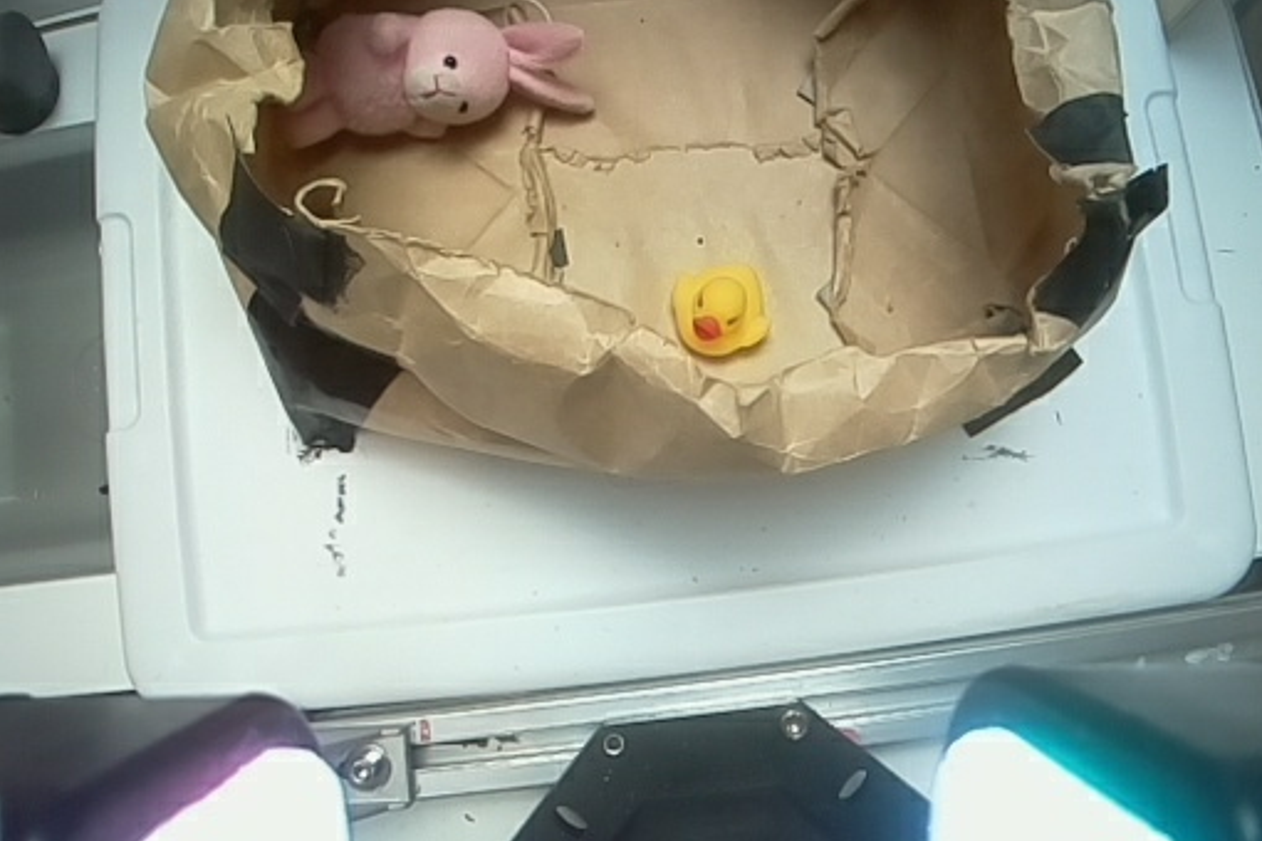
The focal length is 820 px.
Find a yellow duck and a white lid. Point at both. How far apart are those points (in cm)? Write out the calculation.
Yellow duck: at (716, 315), depth ≈ 27.5 cm
White lid: at (679, 555), depth ≈ 28.6 cm
Gap across the image ≈ 8.3 cm
Depth gap = 28.6 - 27.5 = 1.1 cm
Total distance = √(gap across the image² + depth gap²) = √(8.3² + 1.1²) = 8.4 cm
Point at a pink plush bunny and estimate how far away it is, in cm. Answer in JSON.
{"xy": [424, 70], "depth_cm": 26.7}
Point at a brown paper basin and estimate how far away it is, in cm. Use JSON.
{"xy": [605, 362], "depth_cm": 18.7}
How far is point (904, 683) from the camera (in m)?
0.280
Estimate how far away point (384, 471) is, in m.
0.293
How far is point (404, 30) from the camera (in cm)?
26.6
